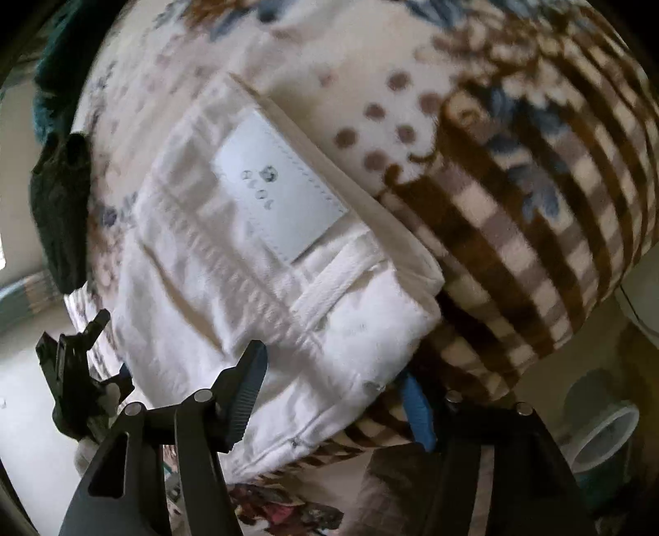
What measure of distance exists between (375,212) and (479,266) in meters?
0.045

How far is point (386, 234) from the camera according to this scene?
90 mm

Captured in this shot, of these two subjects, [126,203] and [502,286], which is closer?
[502,286]

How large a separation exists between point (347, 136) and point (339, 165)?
0.013 meters

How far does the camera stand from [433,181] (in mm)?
84

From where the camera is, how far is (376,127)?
0.083 meters

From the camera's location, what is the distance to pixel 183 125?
0.317ft

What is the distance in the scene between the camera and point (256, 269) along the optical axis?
0.349ft

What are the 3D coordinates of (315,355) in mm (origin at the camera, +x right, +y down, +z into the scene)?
(-6, 33, 105)

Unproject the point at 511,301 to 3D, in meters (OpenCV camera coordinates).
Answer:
(0.073, 0.009, 0.083)

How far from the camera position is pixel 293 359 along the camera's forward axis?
0.352 ft

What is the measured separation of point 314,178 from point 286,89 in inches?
2.03

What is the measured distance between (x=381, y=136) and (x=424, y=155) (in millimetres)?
18

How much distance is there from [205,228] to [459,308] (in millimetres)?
119

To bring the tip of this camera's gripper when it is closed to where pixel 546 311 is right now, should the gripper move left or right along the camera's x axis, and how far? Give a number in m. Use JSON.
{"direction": "right", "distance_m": 0.089}

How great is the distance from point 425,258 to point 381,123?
53mm

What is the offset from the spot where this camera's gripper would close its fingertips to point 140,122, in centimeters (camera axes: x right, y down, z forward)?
(-14.8, -15.8, 0.1)

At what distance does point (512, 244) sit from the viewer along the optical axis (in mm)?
77

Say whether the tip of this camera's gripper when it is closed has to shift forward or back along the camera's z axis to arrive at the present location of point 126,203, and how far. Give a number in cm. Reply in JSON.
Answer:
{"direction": "forward", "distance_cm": 3.2}

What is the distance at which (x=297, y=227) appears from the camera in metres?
0.092

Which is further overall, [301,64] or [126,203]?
[126,203]

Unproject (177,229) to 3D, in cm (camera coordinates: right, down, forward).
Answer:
(-7.6, -2.5, 11.2)

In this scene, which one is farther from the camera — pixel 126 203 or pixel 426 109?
pixel 126 203

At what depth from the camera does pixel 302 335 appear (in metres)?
0.103

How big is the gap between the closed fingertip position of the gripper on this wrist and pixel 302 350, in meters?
0.027
